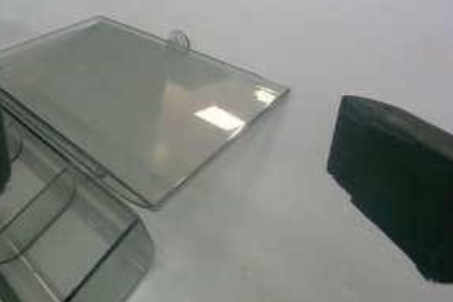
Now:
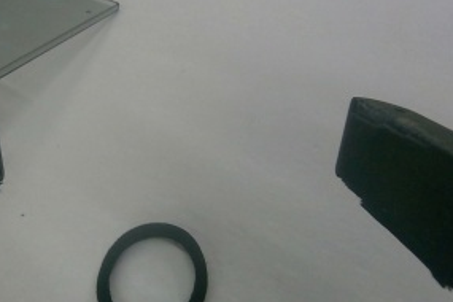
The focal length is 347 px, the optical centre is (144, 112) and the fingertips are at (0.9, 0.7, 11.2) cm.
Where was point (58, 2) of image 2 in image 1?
[213, 81]
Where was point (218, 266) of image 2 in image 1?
out of view
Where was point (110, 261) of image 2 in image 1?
out of view
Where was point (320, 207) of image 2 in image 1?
out of view
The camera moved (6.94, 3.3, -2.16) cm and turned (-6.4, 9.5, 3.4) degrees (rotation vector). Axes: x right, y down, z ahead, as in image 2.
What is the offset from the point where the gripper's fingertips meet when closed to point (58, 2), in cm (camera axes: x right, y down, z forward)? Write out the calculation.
Same point in image 1: (213, 81)
Lens distortion: small
With the camera's turn undone = (213, 81) rotated by (6.4, -9.5, -3.4) degrees = (152, 40)
Disparity in x = 152 - 58 = 94 px
Pixels from centre = 152 - 144 = 8 px
Depth = (focal length × move right - pixels from centre × move ahead) / disparity = (347 × 6.94 - 8 × (-2.16)) / 94 = (2408.18 - (-17.28)) / 94 = 2425.46 / 94 = 25.8 cm
Right of the camera = (x - centre x) × depth / focal length = (58 - 144) × 25.8 / 347 = -6.4 cm
Down from the camera = (y - centre y) × depth / focal length = (2 - 112) × 25.8 / 347 = -8.2 cm
From the fingertips = (right, down, depth) - fingertips = (-6.4, -8.2, 25.8) - (0.9, 0.7, 11.2) = (-7.3, -8.9, 14.6) cm
Would the fingertips close on that exact spot? no
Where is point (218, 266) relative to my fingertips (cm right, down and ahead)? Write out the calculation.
Same point in image 1: out of view, so can't triangulate
Depth by eye ≈ 14.3 cm
Right of the camera = (x - centre x) × depth / focal length = (218 - 144) × 14.3 / 347 = 3.0 cm
Down from the camera = (y - centre y) × depth / focal length = (266 - 112) × 14.3 / 347 = 6.3 cm
From the fingertips = (right, down, depth) - fingertips = (3.0, 6.3, 14.3) - (0.9, 0.7, 11.2) = (2.1, 5.6, 3.1) cm
Would the fingertips close on that exact spot? no
